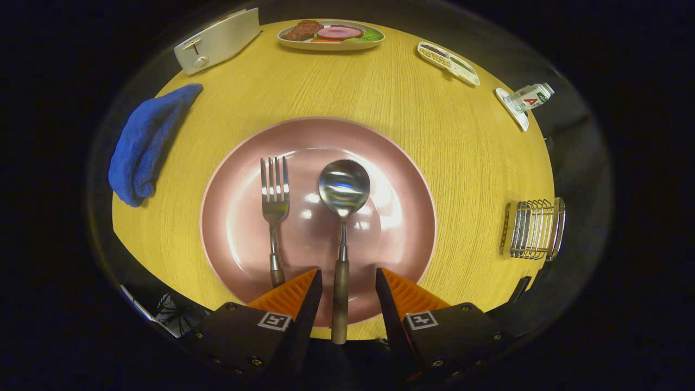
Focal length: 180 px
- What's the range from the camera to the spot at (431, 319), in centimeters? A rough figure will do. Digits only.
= 6
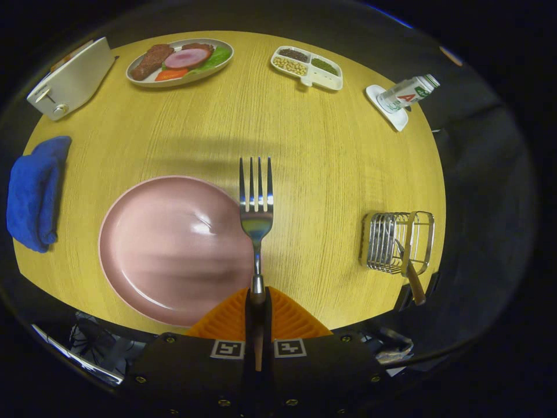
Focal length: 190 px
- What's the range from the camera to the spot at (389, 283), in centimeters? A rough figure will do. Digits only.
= 32
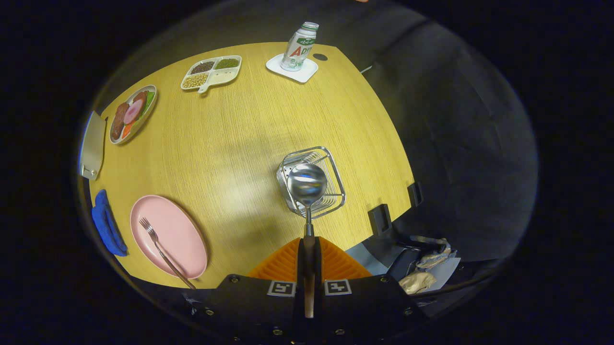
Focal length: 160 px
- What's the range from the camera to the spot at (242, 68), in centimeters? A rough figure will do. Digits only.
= 30
